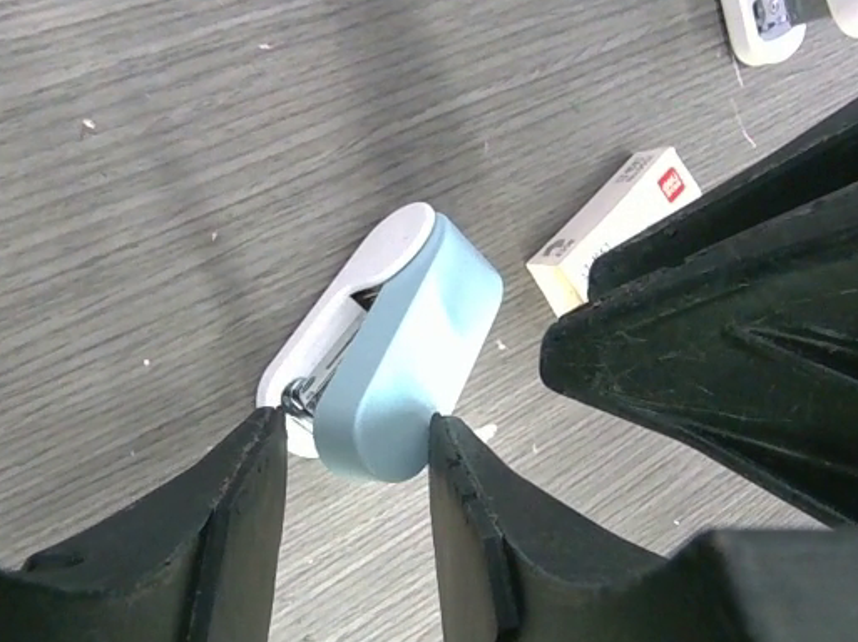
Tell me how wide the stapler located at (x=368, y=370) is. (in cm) approx. 6cm
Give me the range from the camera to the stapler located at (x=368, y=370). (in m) approx. 0.14m
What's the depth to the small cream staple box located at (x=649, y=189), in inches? approx. 8in
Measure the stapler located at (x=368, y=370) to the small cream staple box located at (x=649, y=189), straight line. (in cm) approx. 11cm
